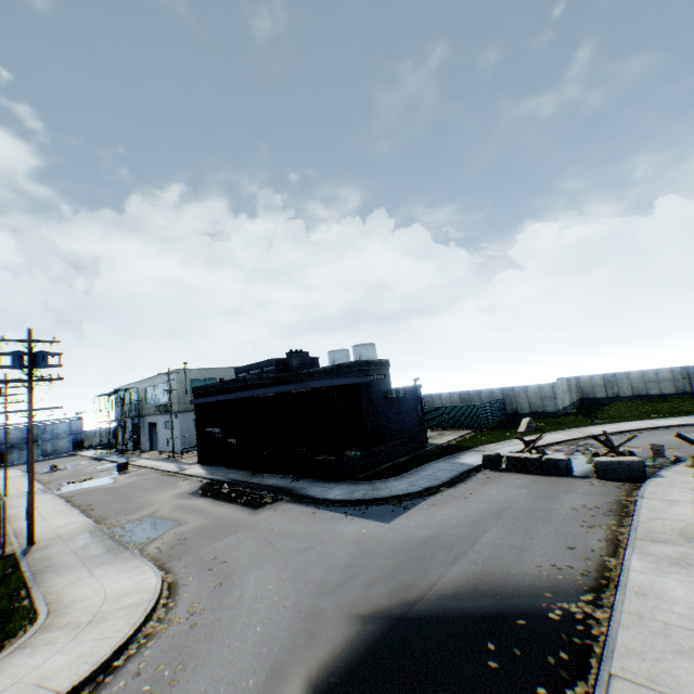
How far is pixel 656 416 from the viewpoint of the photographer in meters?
28.8

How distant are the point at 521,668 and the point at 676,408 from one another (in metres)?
34.0

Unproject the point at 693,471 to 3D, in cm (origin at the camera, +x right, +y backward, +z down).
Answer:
(1421, -1423, 509)

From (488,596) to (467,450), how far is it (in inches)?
652

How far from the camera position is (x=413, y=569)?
400 inches

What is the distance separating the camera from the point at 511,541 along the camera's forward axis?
438 inches

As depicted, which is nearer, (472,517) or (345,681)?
(345,681)

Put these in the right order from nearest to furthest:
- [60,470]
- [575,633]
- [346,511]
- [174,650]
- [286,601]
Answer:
[575,633] < [174,650] < [286,601] < [346,511] < [60,470]

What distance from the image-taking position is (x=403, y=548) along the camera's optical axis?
11547mm

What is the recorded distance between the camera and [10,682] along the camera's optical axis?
7.29 meters

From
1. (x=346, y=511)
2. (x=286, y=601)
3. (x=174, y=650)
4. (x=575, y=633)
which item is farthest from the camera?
(x=346, y=511)

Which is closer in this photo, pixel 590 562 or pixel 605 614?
pixel 605 614

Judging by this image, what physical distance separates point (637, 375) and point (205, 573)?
4712 centimetres

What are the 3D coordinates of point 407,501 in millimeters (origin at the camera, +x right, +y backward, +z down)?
(2778, -16016, 7132)

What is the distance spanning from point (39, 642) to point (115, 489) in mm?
20823

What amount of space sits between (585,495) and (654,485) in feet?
8.52

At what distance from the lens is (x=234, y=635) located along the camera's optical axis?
323 inches

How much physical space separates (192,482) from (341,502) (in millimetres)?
14584

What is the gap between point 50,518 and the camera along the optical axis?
19625mm

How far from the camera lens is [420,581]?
9.51 meters

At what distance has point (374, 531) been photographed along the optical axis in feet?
43.0

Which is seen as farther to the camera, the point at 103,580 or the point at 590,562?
the point at 103,580

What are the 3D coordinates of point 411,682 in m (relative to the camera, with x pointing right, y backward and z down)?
(1.18, -6.36, 6.15)
